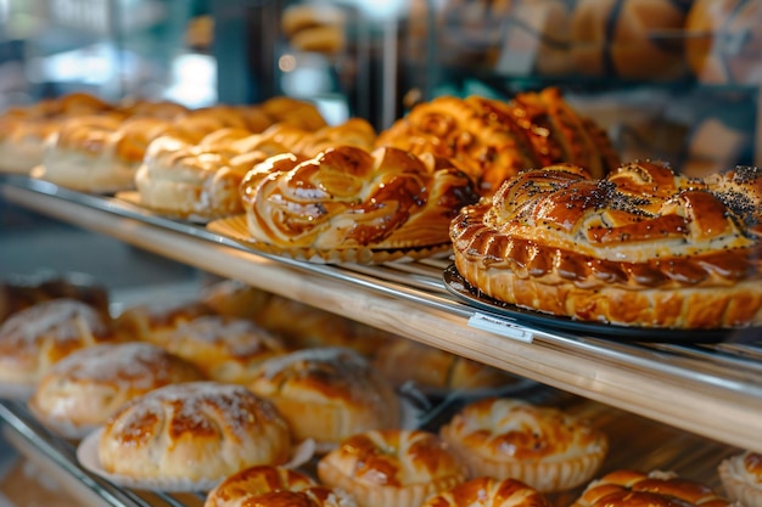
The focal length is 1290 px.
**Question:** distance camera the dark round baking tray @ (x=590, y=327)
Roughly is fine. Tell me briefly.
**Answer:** 872 mm or so.

